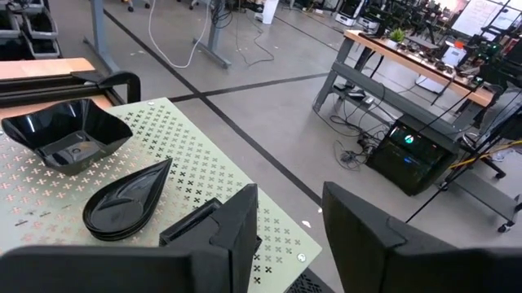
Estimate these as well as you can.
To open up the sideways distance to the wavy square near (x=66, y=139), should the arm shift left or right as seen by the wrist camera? right
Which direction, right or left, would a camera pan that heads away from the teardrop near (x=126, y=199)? right
